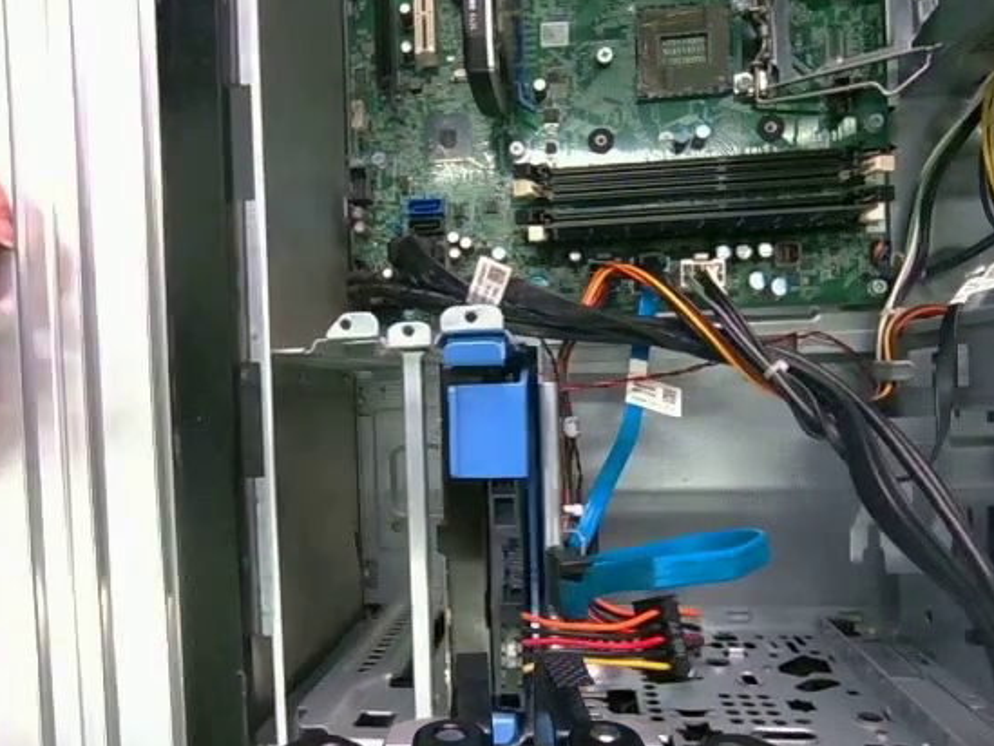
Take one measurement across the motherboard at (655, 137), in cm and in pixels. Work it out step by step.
Physical size ≈ 24.6 cm
Endpoints: (350, 137), (889, 137)
Apparent size = 889 - 350 = 539 px
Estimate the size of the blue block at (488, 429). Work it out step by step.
Physical size ≈ 2.6 cm
Endpoints: (487, 384), (490, 478)
Apparent size = √((490 - 487)² + (478 - 384)²) = 94 px
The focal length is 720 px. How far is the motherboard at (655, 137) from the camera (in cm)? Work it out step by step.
Depth = focal length · physical size / apparent size = 720 · 24.6 / 539 = 32.9 cm
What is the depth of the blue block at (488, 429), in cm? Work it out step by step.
Depth = focal length · physical size / apparent size = 720 · 2.6 / 94 = 19.9 cm
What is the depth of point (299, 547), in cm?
27.1
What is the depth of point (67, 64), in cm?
39.2
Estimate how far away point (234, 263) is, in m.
0.196
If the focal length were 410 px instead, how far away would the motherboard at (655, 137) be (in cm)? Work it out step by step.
Depth = focal length · physical size / apparent size = 410 · 24.6 / 539 = 18.7 cm
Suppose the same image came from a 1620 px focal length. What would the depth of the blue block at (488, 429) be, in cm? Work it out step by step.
Depth = focal length · physical size / apparent size = 1620 · 2.6 / 94 = 44.8 cm
